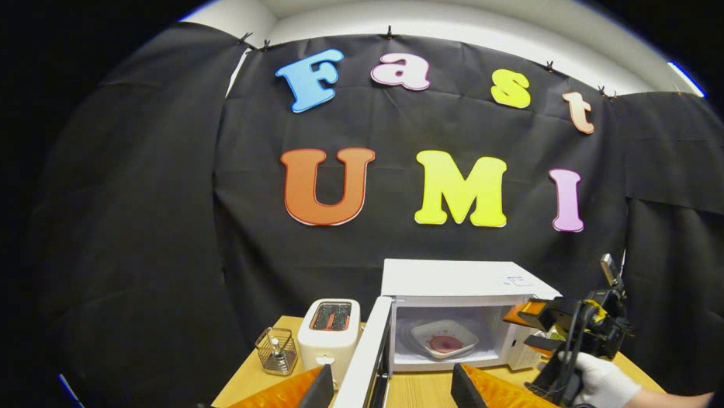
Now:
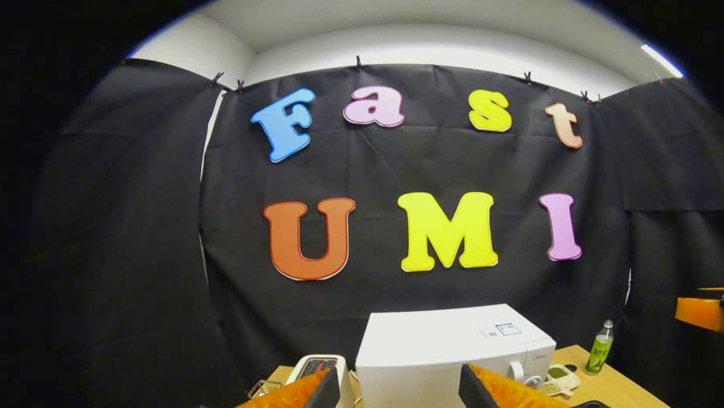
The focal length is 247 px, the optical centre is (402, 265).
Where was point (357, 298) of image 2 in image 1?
[368, 246]
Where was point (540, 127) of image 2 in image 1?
[556, 109]
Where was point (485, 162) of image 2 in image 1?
[502, 132]
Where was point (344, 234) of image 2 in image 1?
[362, 182]
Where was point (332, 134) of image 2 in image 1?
[358, 90]
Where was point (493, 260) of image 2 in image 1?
[502, 222]
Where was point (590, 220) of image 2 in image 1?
[593, 199]
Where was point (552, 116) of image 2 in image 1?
[568, 102]
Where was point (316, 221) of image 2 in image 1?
[335, 168]
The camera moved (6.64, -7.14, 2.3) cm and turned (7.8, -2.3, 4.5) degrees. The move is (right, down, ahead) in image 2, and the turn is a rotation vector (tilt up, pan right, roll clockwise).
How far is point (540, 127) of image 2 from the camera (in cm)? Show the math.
Match in image 1: (556, 109)
Lens distortion: too large to triangulate
Depth by eye ≈ 77.0 cm
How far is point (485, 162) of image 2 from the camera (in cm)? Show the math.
Match in image 1: (502, 132)
Lens distortion: too large to triangulate
Depth by eye ≈ 79.9 cm
